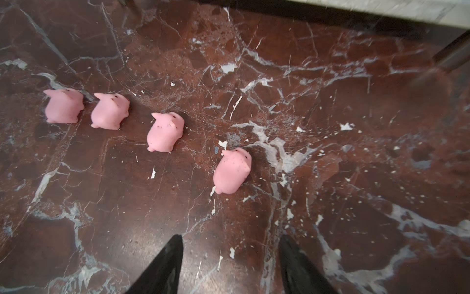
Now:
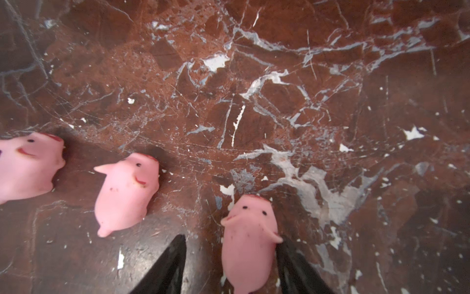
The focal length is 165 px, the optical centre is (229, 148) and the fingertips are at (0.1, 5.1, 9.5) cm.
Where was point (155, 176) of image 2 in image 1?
[182, 126]
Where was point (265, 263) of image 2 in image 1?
[239, 181]
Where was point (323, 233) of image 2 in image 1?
[276, 176]
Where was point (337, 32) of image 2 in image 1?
[309, 59]
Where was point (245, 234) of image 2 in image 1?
[231, 162]
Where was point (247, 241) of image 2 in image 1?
[231, 166]
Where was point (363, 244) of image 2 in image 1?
[300, 186]
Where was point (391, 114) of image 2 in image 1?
[334, 113]
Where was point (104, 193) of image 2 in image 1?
[153, 128]
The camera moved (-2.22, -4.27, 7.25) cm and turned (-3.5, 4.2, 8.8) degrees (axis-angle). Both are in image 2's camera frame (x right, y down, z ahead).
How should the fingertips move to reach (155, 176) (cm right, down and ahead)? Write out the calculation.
Same point in image 1: (182, 126)
Lens distortion: small, but non-square pixels can throw off triangulation
Depth by eye ≈ 11.5 cm
Right of the camera ≈ -5.1 cm
Down from the camera ≈ 1.8 cm
From the fingertips = (right, down, depth) − fingertips = (-5.1, 1.8, 11.5) − (0.1, 5.1, 9.5) = (-5.2, -3.3, 2.0) cm
Would the fingertips close on that exact spot? no
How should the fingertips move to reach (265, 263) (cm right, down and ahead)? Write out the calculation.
Same point in image 1: (239, 181)
Lens distortion: small
Without the rotation = (239, 181) rotated by (3.5, -4.2, -8.8) degrees = (231, 170)
Disparity in y = 170 − 263 = -93 px
Pixels from centre = 170 − 148 = 22 px
Depth = (focal length × move down − pixels from centre × move ahead) ÷ disparity = (165 × (-4.27) − 22 × 7.25) ÷ (-93) = (-704.55 − 159.5) ÷ (-93) = -864.05 ÷ (-93) = 9.3 cm
Right of the camera ≈ 2.0 cm
Down from the camera ≈ 6.0 cm
From the fingertips = (right, down, depth) − fingertips = (2.0, 6.0, 9.3) − (0.1, 5.1, 9.5) = (1.9, 0.9, -0.2) cm
Would the fingertips close on that exact spot? yes
